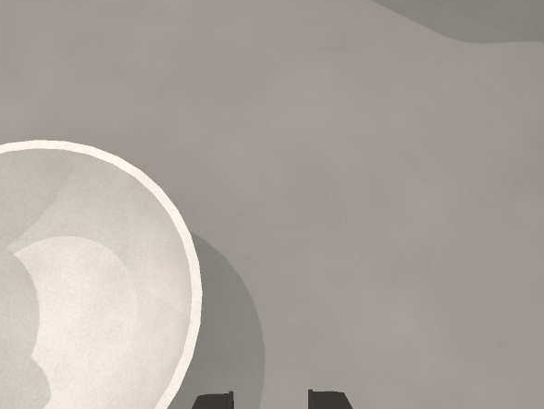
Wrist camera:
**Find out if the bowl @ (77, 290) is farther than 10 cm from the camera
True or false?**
True.

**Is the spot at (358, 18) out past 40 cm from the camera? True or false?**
False.

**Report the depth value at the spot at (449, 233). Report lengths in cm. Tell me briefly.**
Relative to the camera, the spot at (449, 233) sits at a depth of 17.9 cm.

